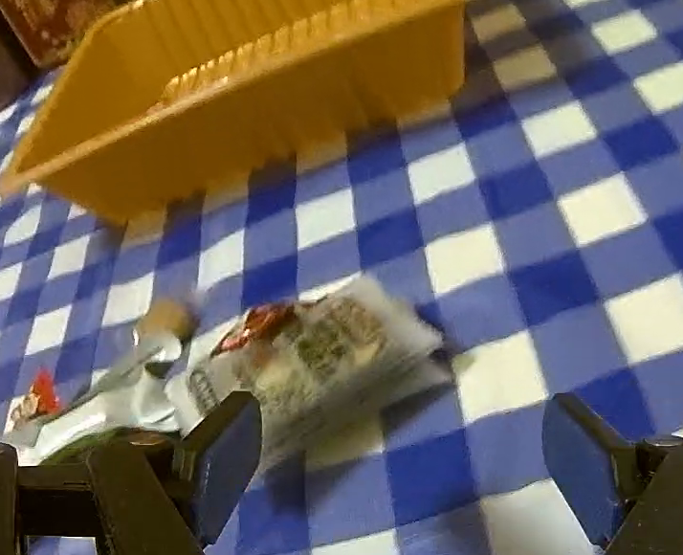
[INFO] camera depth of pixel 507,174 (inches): 11.4
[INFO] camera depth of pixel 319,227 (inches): 12.6
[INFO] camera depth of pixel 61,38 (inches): 25.0
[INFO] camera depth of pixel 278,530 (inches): 8.8
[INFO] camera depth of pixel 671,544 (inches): 2.6
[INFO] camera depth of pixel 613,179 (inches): 10.3
